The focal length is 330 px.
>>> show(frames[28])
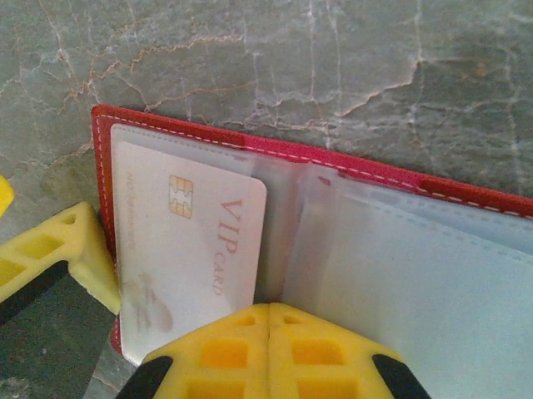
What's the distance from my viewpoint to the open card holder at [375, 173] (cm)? 7.2 cm or so.
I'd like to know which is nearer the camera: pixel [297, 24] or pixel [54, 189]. pixel [297, 24]
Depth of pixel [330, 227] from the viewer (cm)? I'd say 8.0 cm.
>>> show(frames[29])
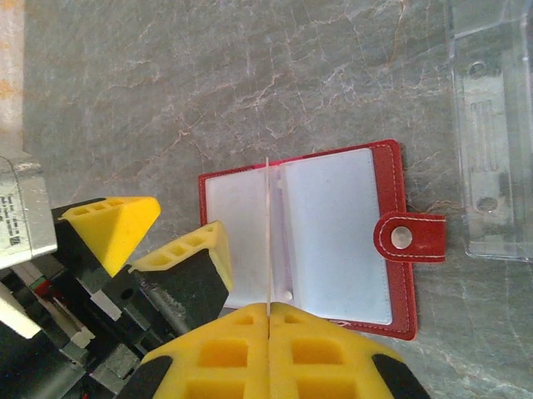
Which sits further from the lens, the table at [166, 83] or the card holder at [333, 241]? That would be the table.
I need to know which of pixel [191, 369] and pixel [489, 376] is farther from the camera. Pixel [489, 376] is further away.
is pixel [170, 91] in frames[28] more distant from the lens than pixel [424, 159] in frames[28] yes
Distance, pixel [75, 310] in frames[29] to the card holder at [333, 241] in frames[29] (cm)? Around 14.0 cm.
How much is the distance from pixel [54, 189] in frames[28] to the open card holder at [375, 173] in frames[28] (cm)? Around 13.5 cm, point to point.
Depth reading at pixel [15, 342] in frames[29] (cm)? Approximately 14.2 cm.
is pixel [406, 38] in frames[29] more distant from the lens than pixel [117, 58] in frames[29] no
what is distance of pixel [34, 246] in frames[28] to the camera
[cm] Depth: 10.1 cm.
